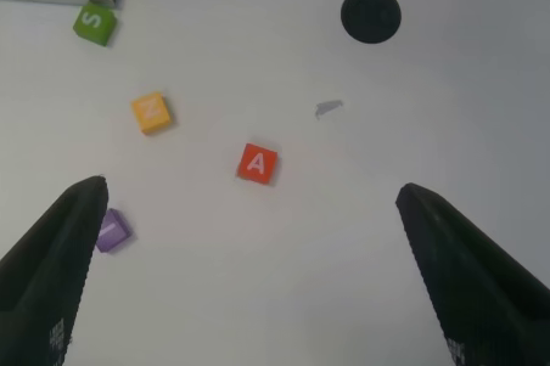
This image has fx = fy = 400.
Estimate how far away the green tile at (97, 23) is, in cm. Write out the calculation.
Physical span: about 3.2 cm
Opposite edges: (79, 15), (112, 31)
Apparent span = sqrt((112 - 79)^2 + (31 - 15)^2) = 37 px
Distance = focal length * physical span / apparent span = 400 * 3.2 / 37 = 34.6 cm
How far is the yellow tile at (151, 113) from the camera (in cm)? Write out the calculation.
Physical span: about 3.2 cm
Opposite edges: (145, 96), (158, 129)
Apparent span = sqrt((158 - 145)^2 + (129 - 96)^2) = 35 px
Distance = focal length * physical span / apparent span = 400 * 3.2 / 35 = 36.6 cm
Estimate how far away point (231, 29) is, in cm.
38.2
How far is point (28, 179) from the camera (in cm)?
37.0
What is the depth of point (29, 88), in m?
0.378
